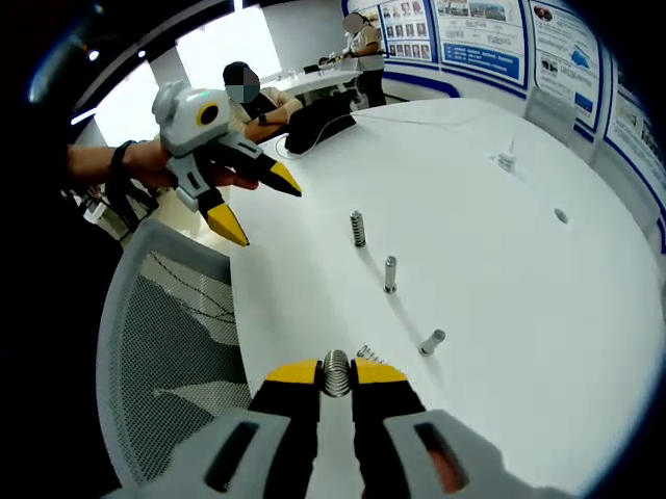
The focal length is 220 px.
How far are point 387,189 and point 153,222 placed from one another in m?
0.38

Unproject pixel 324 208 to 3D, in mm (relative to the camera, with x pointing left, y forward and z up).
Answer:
(22, 363, 82)

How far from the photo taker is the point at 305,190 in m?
0.41

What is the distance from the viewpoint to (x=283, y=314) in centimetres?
26.1

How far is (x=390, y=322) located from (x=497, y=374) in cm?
14.4

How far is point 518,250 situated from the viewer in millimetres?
243

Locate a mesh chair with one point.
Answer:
(168,344)

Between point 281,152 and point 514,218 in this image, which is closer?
point 514,218

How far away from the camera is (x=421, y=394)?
0.18m

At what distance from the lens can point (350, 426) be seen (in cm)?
17.1

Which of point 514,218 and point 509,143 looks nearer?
point 514,218

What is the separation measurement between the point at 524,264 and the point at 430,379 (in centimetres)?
21.2

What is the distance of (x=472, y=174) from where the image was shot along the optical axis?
35.5 centimetres

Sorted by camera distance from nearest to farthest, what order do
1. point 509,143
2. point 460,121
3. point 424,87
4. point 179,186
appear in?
point 179,186 → point 509,143 → point 460,121 → point 424,87

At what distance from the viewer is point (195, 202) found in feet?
0.54

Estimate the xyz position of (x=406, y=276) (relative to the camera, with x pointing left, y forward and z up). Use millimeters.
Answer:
(-85, 261, -23)

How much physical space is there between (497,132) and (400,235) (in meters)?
0.57

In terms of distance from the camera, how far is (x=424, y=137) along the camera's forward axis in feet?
1.53
